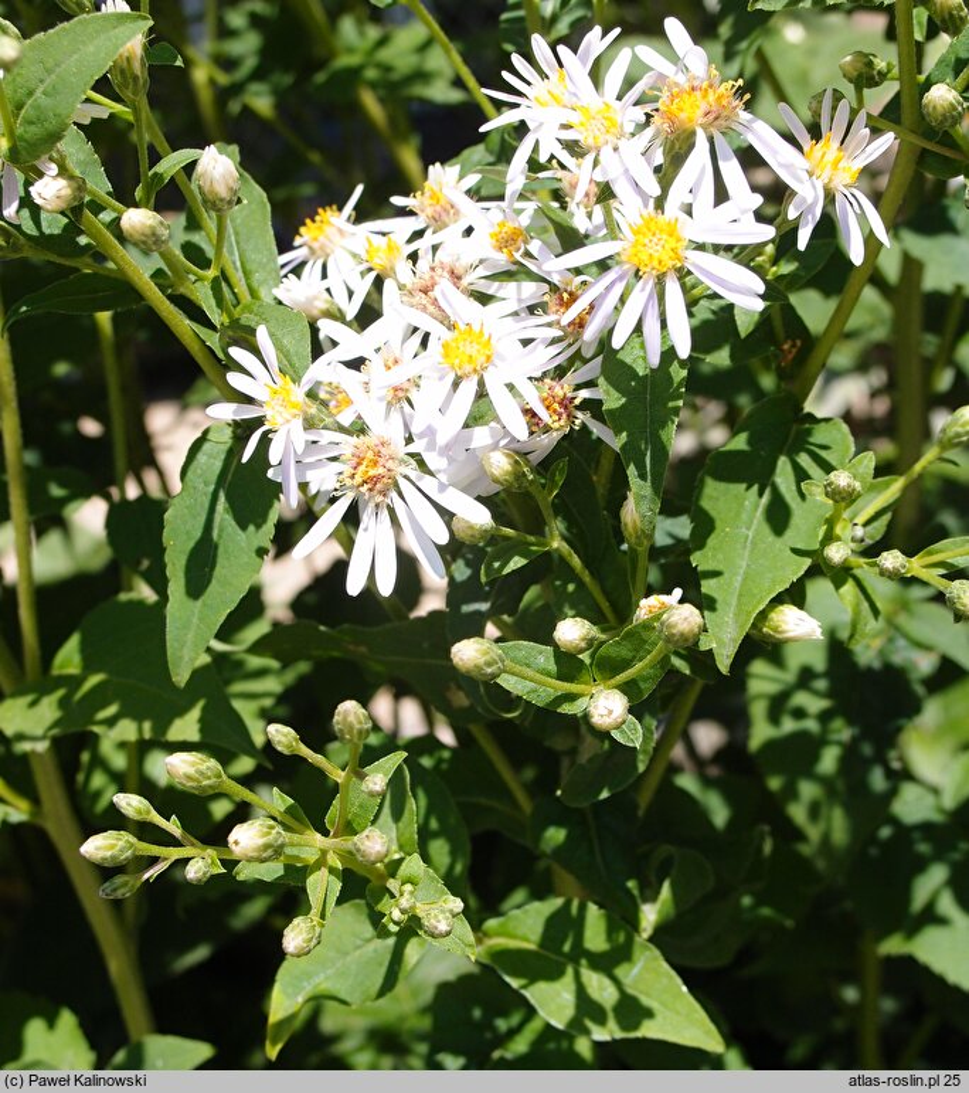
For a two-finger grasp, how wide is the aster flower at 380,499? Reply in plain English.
About 0.026m, judging by the image.
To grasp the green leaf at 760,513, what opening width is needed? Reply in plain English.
Somewhere near 0.018m.
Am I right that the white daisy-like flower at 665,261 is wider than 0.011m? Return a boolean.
true
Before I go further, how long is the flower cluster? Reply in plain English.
Estimated 0.093m.
